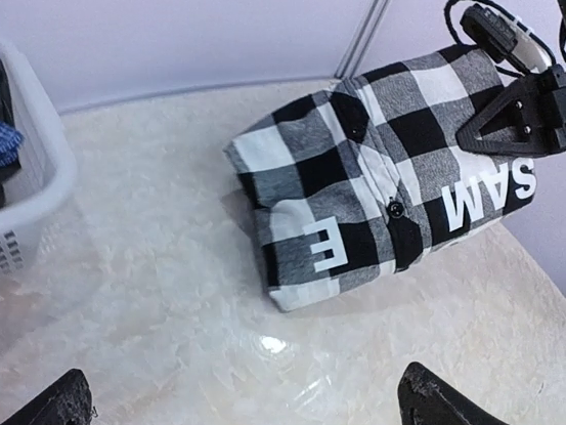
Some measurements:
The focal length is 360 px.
Horizontal move in the image needed to bring the basket at (5, 254) to the black button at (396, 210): right.
The correct sideways move for the gripper to line up with the cloth at (359, 182) is to the right.
Sliding the cloth at (359, 182) over to the basket at (5, 254) would move it in the image in this vertical direction: down.
